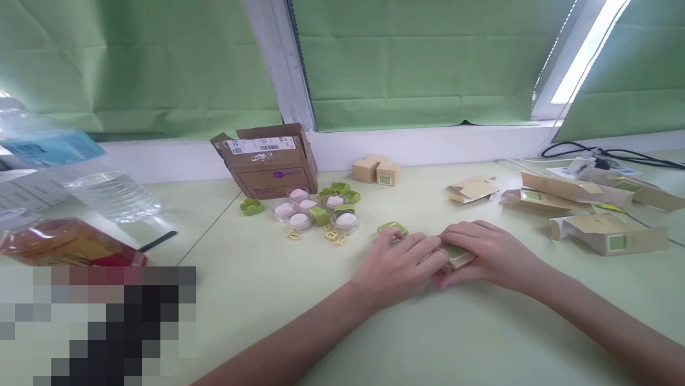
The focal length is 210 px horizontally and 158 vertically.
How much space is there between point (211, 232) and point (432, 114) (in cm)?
72.6

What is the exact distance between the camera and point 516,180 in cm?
51.3

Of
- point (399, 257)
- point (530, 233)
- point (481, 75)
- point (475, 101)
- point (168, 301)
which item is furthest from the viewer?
point (475, 101)

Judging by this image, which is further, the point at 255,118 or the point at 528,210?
the point at 255,118

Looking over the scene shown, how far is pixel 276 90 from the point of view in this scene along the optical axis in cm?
54.2

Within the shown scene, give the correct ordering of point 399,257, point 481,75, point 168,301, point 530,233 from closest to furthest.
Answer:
point 399,257, point 530,233, point 168,301, point 481,75

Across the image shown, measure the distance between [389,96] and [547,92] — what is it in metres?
0.484

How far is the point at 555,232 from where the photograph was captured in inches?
13.21

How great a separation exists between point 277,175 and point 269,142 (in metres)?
0.098

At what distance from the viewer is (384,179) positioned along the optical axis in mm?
540

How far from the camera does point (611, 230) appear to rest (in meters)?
0.298

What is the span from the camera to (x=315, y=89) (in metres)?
0.570

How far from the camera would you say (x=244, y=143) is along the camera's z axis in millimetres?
448

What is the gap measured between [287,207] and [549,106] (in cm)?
86.6

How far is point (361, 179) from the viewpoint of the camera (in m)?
0.574

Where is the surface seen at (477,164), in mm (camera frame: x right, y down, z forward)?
(447, -123, 626)

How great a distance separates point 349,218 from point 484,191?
339mm

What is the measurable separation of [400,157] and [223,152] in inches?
18.40

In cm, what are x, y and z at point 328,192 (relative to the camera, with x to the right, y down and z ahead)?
(-3.3, -0.4, 53.3)

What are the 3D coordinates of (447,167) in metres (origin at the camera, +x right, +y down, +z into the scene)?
(0.342, -0.107, 0.629)

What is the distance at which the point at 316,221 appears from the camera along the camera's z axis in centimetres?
43.9

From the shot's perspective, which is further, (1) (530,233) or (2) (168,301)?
(2) (168,301)

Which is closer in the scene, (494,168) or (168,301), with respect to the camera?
(168,301)
